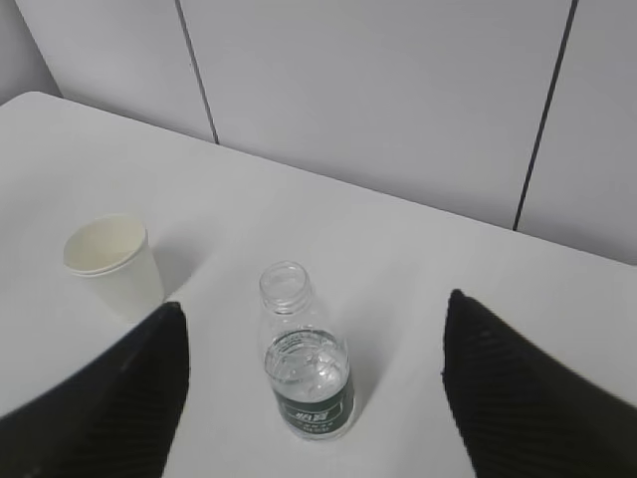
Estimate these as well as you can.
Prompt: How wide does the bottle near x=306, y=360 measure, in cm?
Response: 5.7

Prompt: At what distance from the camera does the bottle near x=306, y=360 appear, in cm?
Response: 31.0

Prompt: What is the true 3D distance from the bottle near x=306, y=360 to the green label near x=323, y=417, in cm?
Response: 5.9

